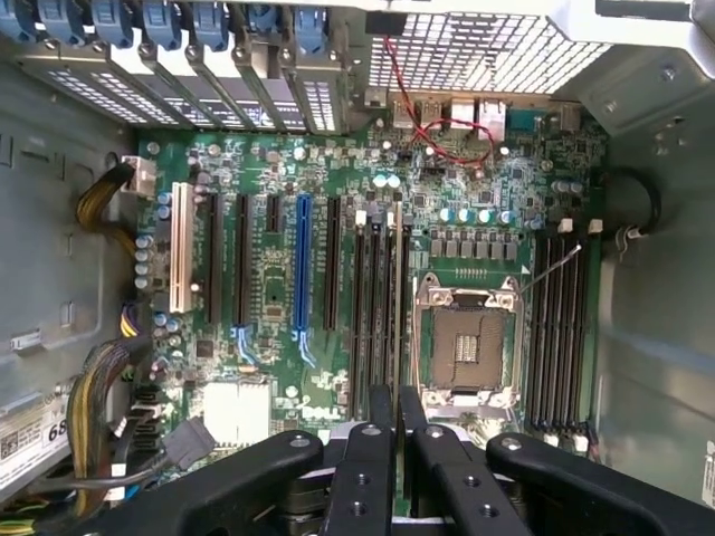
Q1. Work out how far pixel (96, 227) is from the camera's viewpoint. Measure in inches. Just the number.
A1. 9.8

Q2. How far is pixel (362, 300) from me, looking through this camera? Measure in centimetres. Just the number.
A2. 30.1

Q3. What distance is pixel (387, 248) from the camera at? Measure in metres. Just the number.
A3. 0.299

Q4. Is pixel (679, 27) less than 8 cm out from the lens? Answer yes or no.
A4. No

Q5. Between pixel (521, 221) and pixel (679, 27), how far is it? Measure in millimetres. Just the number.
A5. 146

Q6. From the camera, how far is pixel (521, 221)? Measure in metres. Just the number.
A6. 0.302

